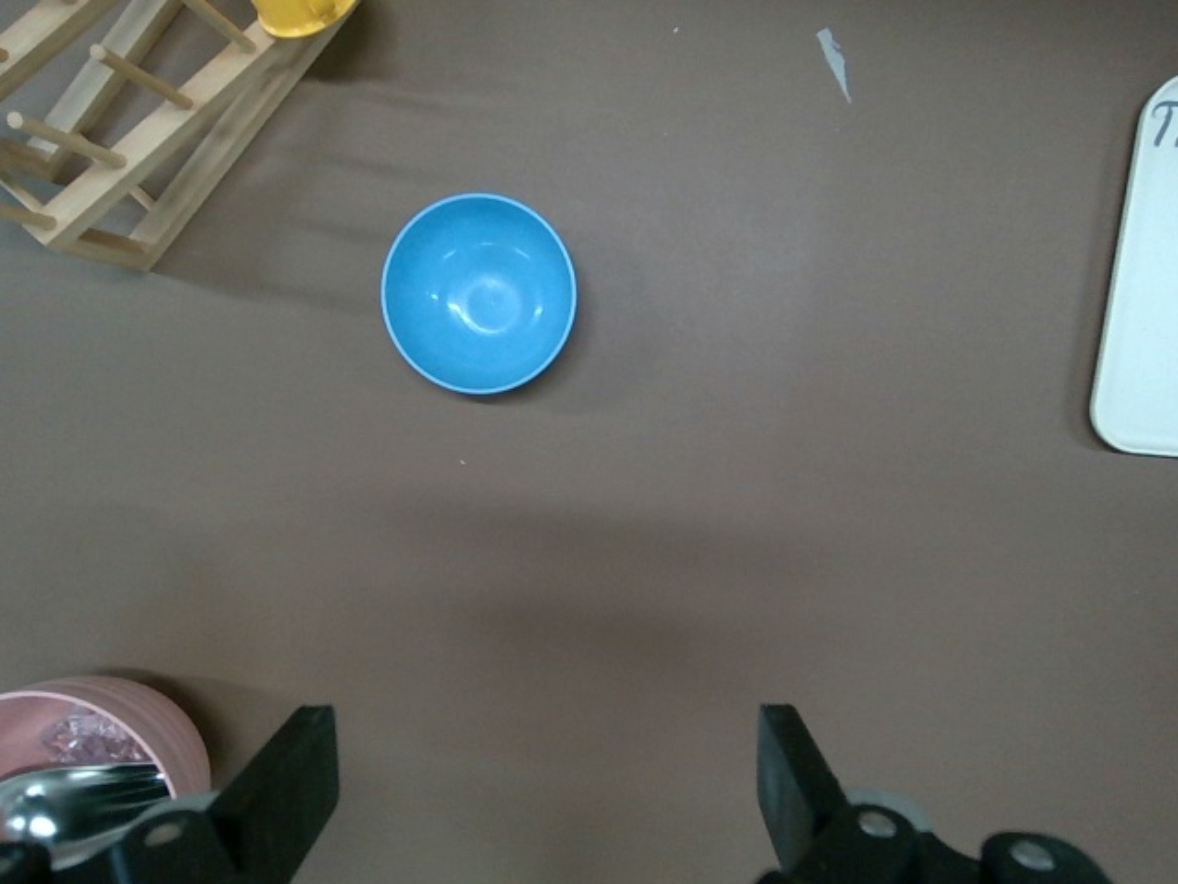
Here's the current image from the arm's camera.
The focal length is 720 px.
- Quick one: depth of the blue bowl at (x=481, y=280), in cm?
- 52.2 cm
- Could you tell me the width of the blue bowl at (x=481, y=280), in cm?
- 13.3 cm
